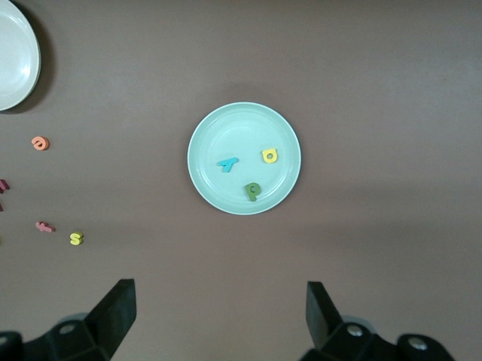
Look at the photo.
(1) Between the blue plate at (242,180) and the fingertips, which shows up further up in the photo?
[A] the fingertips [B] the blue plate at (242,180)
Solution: B
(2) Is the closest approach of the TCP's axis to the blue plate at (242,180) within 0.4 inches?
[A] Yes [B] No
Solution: B
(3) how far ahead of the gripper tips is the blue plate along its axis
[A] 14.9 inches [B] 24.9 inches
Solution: A
